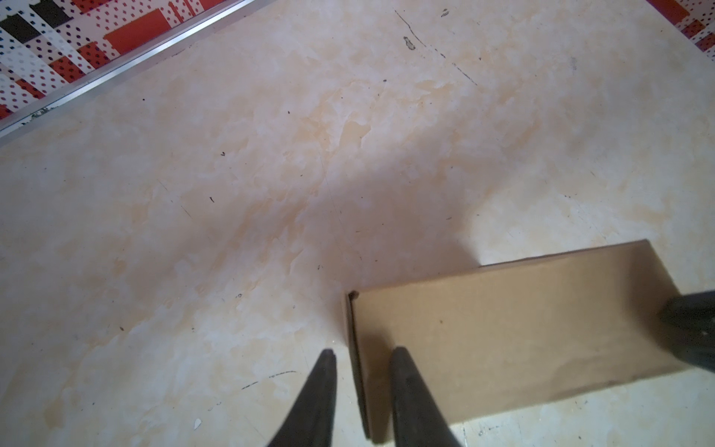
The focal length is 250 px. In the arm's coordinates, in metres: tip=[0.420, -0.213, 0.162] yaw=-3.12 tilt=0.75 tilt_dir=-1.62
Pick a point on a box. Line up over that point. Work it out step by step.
Box: pixel (532, 331)
Where the gripper would land: (360, 366)
Error right in the picture ≈ 0.071 m
Error up in the picture ≈ 0.010 m
Picture right, in the arm's axes = (cos(yaw), sin(yaw)) = (cos(-3.12), sin(-3.12)) = (-1.000, -0.022)
Picture up, in the arm's axes = (-sin(yaw), cos(yaw)) = (0.022, -1.000)
Move = error right · picture right + error up · picture up = 0.071 · (-1.000, -0.022) + 0.010 · (0.022, -1.000) = (-0.071, -0.012) m
Goal = tip + move = (0.420, -0.213) + (-0.071, -0.012) = (0.349, -0.225) m
Length of the move = √((-0.071)² + (-0.012)²) = 0.072 m
Lined up to begin with (within 0.02 m)? 0.072 ≥ 0.02, so no
